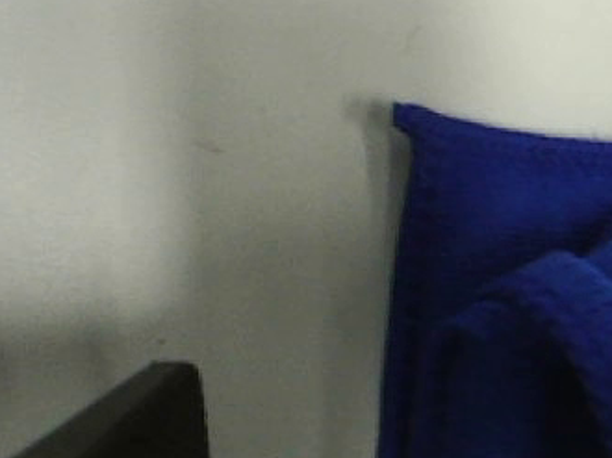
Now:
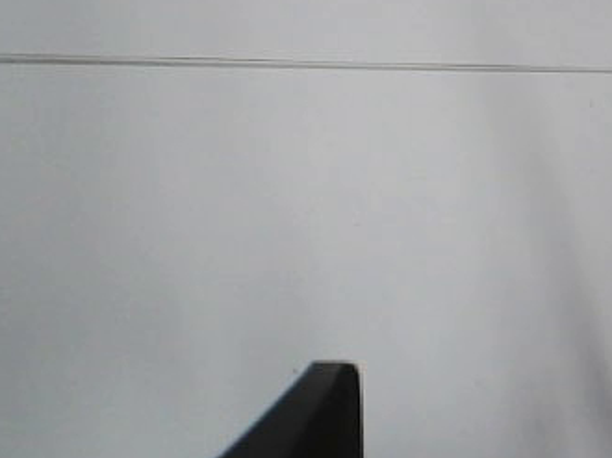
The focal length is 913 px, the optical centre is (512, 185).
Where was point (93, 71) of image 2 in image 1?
out of view
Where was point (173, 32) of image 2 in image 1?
out of view
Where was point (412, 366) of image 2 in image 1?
out of view
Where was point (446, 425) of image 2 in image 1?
out of view
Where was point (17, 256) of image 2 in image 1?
out of view
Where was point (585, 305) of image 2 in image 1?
out of view
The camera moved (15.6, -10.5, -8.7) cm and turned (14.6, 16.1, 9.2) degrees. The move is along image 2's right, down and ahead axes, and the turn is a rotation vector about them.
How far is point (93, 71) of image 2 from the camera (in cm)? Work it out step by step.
Same point in image 1: out of view, so can't triangulate
Depth by eye ≈ 34.1 cm
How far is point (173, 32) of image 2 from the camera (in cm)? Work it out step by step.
Same point in image 1: out of view, so can't triangulate
Depth by eye ≈ 36.3 cm
